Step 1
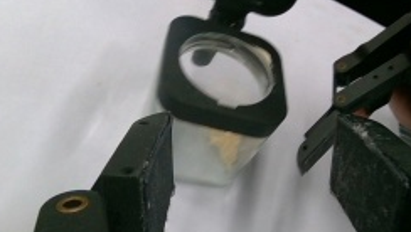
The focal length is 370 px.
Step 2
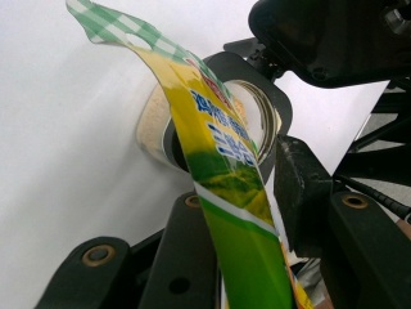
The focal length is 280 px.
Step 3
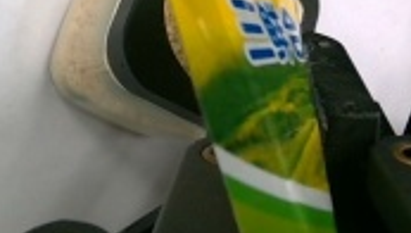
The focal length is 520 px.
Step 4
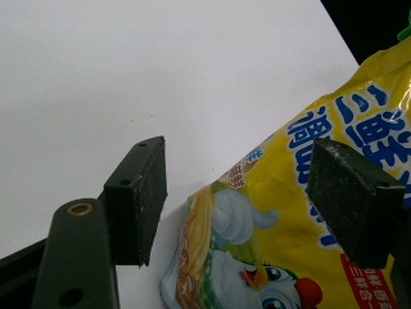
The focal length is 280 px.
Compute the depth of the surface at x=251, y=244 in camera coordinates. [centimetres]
Relative to the camera, the surface at x=251, y=244 sits at a depth of 12.8 cm.
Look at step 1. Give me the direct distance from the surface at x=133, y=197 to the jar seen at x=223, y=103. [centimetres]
Measured point to point, the surface at x=133, y=197 and the jar seen at x=223, y=103 are 12.5 cm apart.
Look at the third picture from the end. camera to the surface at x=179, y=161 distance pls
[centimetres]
The scene depth at the surface at x=179, y=161 is 15.7 cm.
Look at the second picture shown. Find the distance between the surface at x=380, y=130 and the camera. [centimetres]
Along the camera's viewing axis, the surface at x=380, y=130 is 123.9 cm out.
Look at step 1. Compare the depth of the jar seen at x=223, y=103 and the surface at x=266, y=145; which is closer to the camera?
When the jar seen at x=223, y=103 and the surface at x=266, y=145 are compared by distance to the camera, the closer is the jar seen at x=223, y=103.
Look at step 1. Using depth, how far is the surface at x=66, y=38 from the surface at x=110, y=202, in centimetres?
Going straight from the surface at x=66, y=38 to the surface at x=110, y=202 covers 25.3 cm.
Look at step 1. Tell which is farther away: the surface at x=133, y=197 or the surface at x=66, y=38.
Between the surface at x=133, y=197 and the surface at x=66, y=38, the greater distance from the camera belongs to the surface at x=66, y=38.
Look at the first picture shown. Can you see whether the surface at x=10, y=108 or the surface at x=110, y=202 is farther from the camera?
Comparing the surface at x=10, y=108 with the surface at x=110, y=202, the object at greater depth is the surface at x=10, y=108.
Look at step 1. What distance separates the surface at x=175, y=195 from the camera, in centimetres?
In camera coordinates, the surface at x=175, y=195 has a depth of 24.5 cm.
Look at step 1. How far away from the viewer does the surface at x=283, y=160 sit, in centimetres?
The scene depth at the surface at x=283, y=160 is 29.5 cm.
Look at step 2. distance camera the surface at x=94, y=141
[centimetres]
The surface at x=94, y=141 has a depth from the camera of 20.8 cm.
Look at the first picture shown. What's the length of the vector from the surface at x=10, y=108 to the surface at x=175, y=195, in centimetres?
The direct distance between the surface at x=10, y=108 and the surface at x=175, y=195 works out to 12.3 cm.
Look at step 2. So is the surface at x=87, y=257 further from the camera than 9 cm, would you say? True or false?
false
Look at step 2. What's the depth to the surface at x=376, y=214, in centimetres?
Relative to the camera, the surface at x=376, y=214 sits at a depth of 6.6 cm.
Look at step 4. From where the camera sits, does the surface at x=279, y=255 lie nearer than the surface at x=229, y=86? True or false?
true
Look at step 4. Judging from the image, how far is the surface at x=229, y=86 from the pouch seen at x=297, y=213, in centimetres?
A string stretched from the surface at x=229, y=86 to the pouch seen at x=297, y=213 would measure 20.0 cm.
